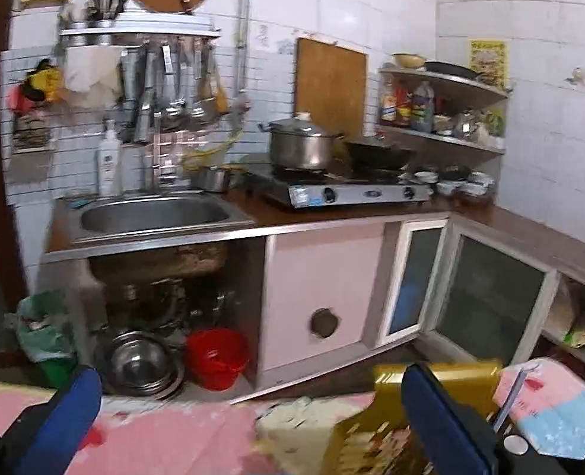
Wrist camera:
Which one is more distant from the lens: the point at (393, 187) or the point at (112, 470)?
the point at (393, 187)

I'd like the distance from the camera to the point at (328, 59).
163 cm

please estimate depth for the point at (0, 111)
97 cm

